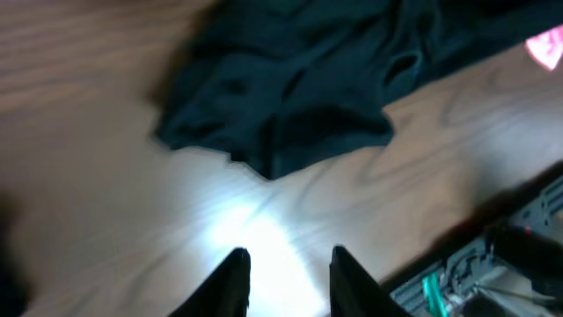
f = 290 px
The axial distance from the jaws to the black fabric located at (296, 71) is 248 millimeters.
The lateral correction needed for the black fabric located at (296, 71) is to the right.
